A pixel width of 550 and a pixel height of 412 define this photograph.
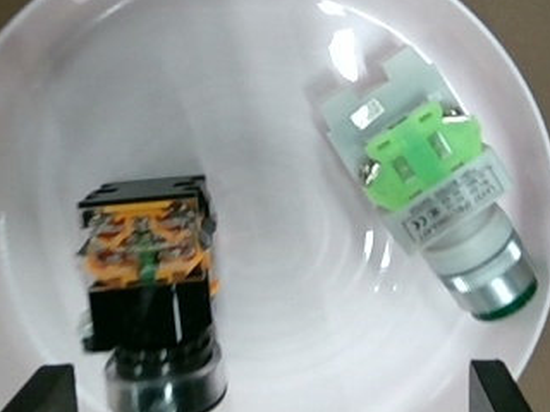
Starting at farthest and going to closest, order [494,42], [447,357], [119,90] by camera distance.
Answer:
1. [447,357]
2. [119,90]
3. [494,42]

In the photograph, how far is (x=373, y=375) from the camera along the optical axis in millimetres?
226

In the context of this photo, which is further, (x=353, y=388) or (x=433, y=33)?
(x=353, y=388)

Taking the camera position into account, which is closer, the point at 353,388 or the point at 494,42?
the point at 494,42

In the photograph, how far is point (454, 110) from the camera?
0.18m

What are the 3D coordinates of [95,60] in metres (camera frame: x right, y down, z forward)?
(-0.053, -0.043, 0.196)

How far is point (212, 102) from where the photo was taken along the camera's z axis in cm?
20.2

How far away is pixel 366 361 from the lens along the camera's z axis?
0.23 m

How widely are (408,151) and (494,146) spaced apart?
36 mm

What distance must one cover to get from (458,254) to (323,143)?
53 mm

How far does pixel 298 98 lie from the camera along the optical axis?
0.20 meters

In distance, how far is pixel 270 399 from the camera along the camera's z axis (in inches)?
8.91

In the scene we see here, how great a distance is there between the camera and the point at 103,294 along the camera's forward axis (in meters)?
0.19

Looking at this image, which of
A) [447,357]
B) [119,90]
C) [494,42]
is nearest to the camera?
[494,42]

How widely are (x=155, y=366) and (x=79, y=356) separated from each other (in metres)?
0.04

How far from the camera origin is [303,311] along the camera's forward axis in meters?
0.22

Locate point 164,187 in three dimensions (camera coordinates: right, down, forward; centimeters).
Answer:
(-3.2, -0.5, 19.4)

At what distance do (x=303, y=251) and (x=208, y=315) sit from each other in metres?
0.04

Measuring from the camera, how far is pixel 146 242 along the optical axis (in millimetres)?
187

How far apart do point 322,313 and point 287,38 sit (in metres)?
0.09

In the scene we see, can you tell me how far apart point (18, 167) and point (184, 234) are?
57 millimetres

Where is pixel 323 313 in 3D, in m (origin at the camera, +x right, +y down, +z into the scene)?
(0.016, 0.035, 0.221)

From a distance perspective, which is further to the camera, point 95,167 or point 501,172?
point 95,167
